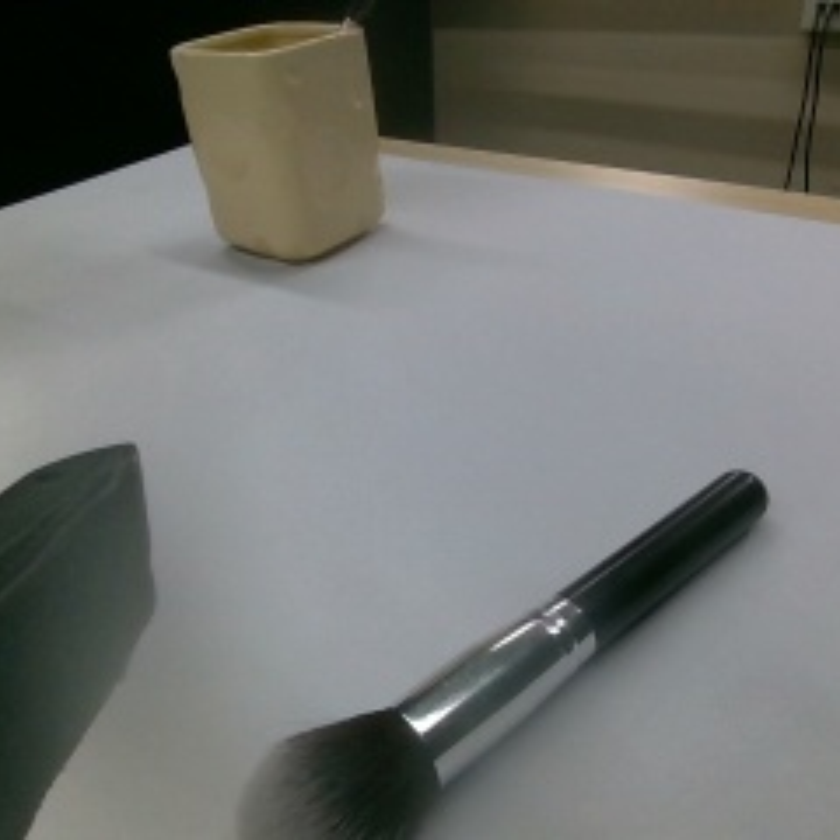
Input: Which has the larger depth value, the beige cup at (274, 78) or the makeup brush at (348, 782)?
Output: The beige cup
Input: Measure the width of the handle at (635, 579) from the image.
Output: 1.5cm
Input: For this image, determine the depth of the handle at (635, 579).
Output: 19.3cm
